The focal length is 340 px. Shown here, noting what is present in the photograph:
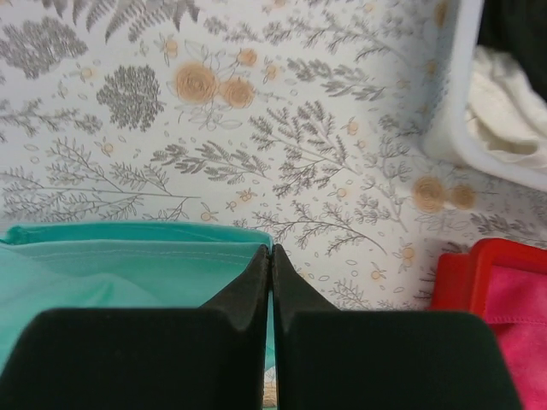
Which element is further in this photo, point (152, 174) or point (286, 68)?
point (286, 68)

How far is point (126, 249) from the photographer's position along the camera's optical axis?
0.806ft

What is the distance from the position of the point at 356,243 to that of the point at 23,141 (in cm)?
32.0

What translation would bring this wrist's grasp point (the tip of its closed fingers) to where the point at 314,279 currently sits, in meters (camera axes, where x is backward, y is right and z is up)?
(-0.177, 0.041, -0.050)

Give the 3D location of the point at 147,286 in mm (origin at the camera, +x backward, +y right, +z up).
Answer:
(-247, -93, -57)

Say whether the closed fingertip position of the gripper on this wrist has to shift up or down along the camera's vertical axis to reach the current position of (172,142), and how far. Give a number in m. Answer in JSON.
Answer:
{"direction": "up", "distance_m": 0.081}

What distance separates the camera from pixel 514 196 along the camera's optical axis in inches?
14.51

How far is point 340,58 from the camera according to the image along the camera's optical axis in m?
0.346

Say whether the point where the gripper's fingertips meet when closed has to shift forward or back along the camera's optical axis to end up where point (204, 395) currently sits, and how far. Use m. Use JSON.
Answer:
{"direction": "back", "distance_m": 0.117}

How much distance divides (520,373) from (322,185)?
243 millimetres

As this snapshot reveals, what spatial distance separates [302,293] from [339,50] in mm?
323

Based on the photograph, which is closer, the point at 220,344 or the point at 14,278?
the point at 220,344

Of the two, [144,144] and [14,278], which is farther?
[144,144]

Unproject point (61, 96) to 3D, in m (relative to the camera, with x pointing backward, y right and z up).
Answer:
(-0.299, -0.191, 0.101)

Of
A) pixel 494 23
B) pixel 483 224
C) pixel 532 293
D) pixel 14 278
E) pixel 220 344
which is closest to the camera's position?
pixel 220 344

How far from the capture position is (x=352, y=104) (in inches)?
13.55

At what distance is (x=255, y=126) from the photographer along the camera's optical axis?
326 millimetres

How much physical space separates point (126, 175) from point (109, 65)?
104 millimetres

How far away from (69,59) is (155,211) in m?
0.159

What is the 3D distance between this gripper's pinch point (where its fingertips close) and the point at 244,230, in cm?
16.0

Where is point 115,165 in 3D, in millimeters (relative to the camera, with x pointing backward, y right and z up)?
(-303, -143, 39)

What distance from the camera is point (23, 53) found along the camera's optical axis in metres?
0.296

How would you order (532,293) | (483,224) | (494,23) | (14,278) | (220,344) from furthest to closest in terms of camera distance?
(483,224), (532,293), (494,23), (14,278), (220,344)

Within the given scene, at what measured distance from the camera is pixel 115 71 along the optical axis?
0.308 m

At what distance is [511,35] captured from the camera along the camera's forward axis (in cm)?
28.0

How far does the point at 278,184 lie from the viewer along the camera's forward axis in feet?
1.070

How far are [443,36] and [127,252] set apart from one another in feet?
1.254
